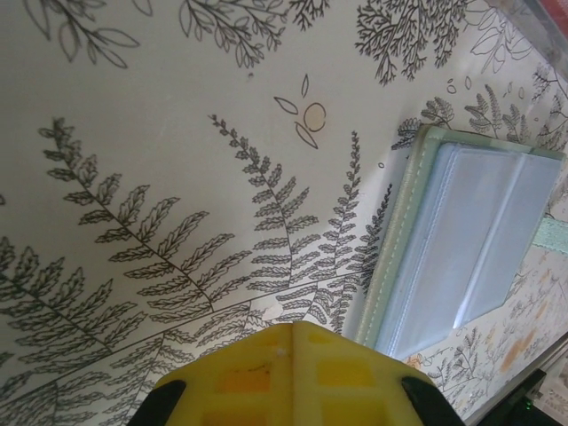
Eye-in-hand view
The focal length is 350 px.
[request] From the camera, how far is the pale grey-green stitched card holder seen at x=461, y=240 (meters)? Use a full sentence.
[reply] The pale grey-green stitched card holder seen at x=461, y=240 has a depth from the camera of 0.143m.
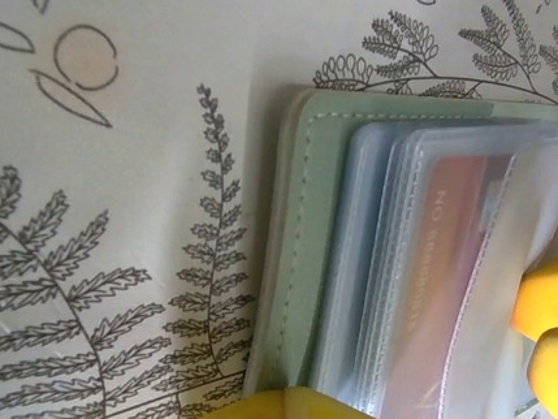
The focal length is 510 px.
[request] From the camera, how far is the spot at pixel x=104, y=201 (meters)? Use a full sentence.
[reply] The spot at pixel x=104, y=201 has a depth from the camera of 0.065m.
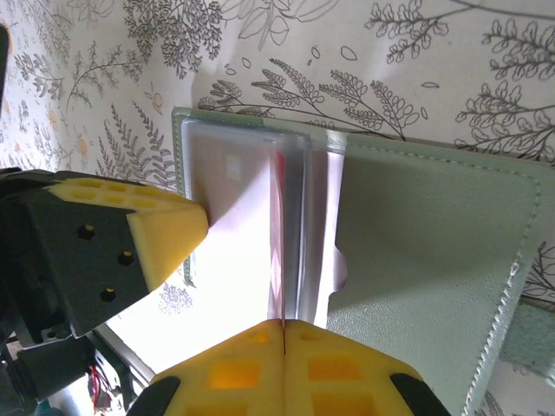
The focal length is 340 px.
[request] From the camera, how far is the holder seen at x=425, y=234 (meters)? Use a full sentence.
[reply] The holder seen at x=425, y=234 has a depth from the camera of 0.111m.
